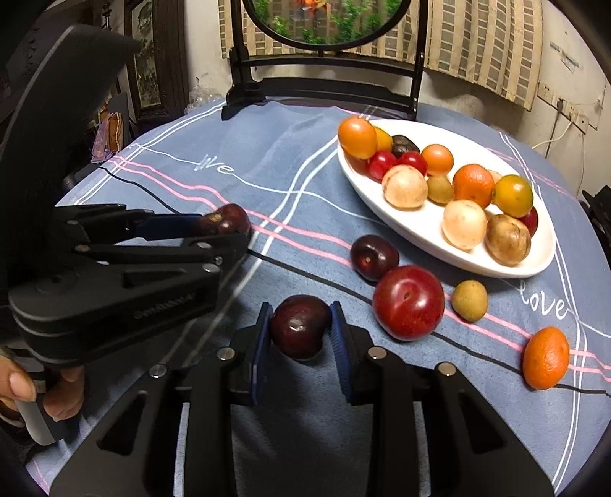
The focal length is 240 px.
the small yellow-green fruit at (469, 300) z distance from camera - 11.7 cm
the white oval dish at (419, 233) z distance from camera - 12.9 cm
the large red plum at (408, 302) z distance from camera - 10.4 cm
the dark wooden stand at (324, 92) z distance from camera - 35.9 cm
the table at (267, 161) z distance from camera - 24.8 cm
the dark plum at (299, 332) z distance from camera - 10.0 cm
